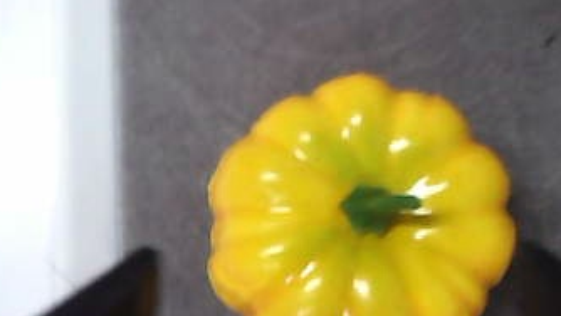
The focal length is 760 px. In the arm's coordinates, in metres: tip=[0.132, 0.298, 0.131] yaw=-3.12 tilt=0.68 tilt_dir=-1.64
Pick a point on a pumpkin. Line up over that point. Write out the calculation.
Pumpkin: pixel (361, 226)
Going straight down, the gripper lands at: (321, 287)
Offset right in the picture ~ 0.009 m
Offset up in the picture ~ 0.015 m
Picture right, in the arm's axes = (cos(yaw), sin(yaw)) = (cos(-3.12), sin(-3.12)) = (-1.000, -0.022)
Picture up, in the arm's axes = (-sin(yaw), cos(yaw)) = (0.022, -1.000)
Move = offset right * picture right + offset up * picture up = 0.009 * (-1.000, -0.022) + 0.015 * (0.022, -1.000) = (-0.009, -0.015) m
New position = tip + move = (0.132, 0.298) + (-0.009, -0.015) = (0.123, 0.283) m
Distance to move = sqrt((-0.009)**2 + (-0.015)**2) = 0.017 m
Lined up to begin with (within 0.02 m)? 0.017 < 0.02, so yes
